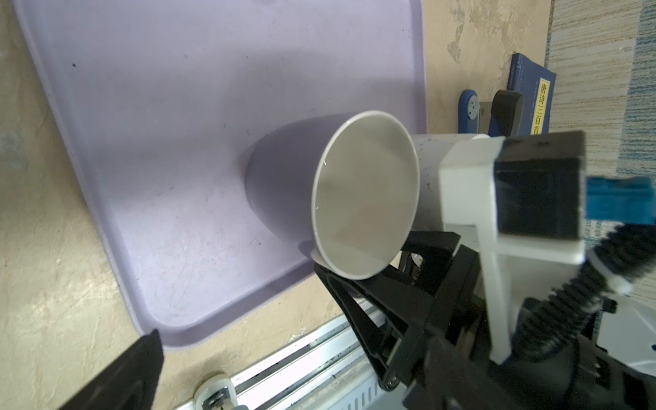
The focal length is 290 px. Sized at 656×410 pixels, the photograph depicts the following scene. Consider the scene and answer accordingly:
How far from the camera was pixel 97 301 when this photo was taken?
15.3 centimetres

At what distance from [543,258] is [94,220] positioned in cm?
20.4

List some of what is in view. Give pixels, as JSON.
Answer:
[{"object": "speckled white cup", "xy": [428, 175]}, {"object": "lavender cup", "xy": [284, 175]}]

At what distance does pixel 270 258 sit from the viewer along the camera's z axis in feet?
0.74

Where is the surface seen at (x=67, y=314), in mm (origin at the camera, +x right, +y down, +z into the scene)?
(-145, 57, 145)

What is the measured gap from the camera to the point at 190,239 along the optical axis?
181 millimetres

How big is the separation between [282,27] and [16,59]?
0.500 ft

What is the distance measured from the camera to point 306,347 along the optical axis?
0.27 meters

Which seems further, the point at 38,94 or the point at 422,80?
the point at 422,80

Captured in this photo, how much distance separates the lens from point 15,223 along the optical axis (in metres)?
0.12

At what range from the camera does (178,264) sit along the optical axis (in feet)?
0.58

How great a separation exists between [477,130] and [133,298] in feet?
1.34

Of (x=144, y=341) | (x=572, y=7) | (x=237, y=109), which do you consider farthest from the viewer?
(x=572, y=7)

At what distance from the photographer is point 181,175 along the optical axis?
0.560 ft

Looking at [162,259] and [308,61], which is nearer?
[162,259]

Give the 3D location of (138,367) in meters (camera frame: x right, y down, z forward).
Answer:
(-0.053, 0.042, 0.075)

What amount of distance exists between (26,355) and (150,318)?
59 mm

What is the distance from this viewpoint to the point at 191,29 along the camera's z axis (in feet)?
0.53
